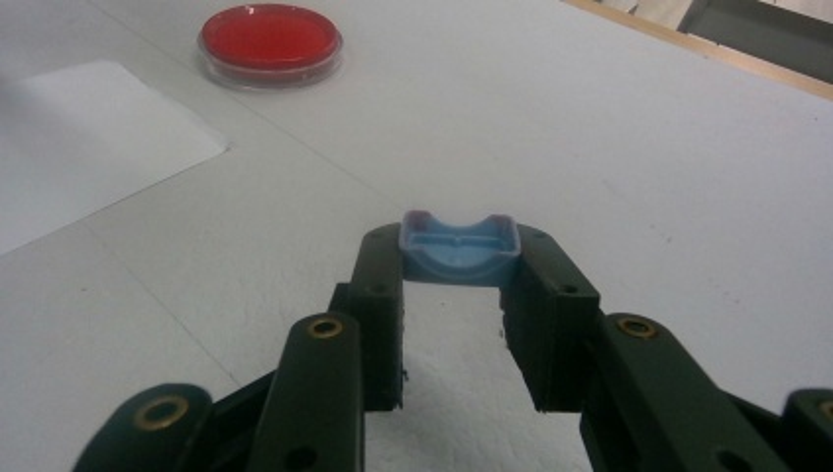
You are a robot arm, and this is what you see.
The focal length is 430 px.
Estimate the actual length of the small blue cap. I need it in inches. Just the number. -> 0.9
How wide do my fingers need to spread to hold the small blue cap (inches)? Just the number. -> 0.4
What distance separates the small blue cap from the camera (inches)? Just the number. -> 3.2
